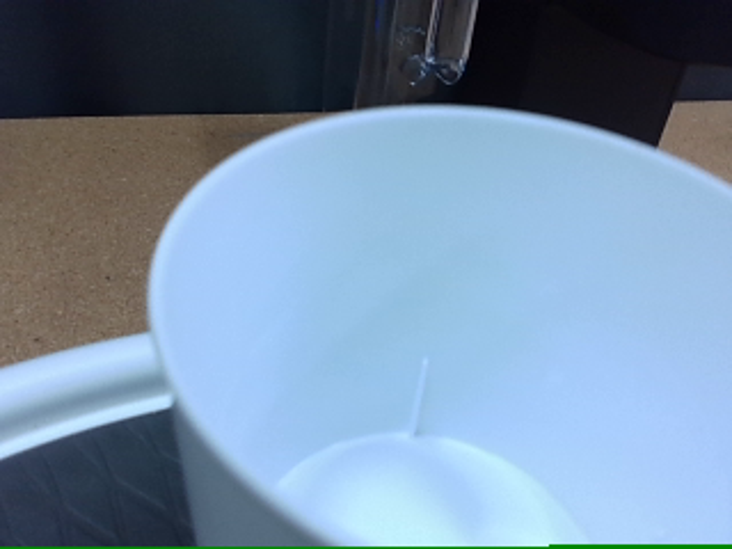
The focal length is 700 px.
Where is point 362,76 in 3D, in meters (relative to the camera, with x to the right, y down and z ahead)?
(-0.010, -0.134, 0.476)

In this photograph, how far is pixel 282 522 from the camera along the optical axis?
0.183 feet

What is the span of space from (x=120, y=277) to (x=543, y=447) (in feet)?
1.301

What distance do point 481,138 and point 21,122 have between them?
2.068ft

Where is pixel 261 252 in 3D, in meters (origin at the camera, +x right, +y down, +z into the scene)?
(-0.015, -0.003, 0.090)

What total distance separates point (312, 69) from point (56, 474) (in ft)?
1.940

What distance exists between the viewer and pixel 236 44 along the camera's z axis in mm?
649

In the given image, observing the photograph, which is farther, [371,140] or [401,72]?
[401,72]

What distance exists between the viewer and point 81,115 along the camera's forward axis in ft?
2.151

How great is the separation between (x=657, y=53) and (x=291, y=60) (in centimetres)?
41.0

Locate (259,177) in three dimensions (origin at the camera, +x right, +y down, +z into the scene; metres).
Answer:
(-0.014, -0.012, 0.085)

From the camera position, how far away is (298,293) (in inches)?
3.96

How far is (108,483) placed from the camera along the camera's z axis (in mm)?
141

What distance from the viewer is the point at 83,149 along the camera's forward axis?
1.955ft

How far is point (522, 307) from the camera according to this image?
11.2 cm

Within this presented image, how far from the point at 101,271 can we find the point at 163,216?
0.076 metres

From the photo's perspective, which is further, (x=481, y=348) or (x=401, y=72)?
(x=401, y=72)

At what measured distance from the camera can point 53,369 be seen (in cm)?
14.9

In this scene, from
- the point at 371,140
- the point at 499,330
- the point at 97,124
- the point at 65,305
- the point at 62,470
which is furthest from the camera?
the point at 97,124

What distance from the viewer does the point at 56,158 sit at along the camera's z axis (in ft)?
1.900

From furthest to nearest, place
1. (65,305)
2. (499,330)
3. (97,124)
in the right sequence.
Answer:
(97,124) > (65,305) > (499,330)

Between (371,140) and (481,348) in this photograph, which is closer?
(371,140)

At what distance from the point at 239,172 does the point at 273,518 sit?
0.136 feet
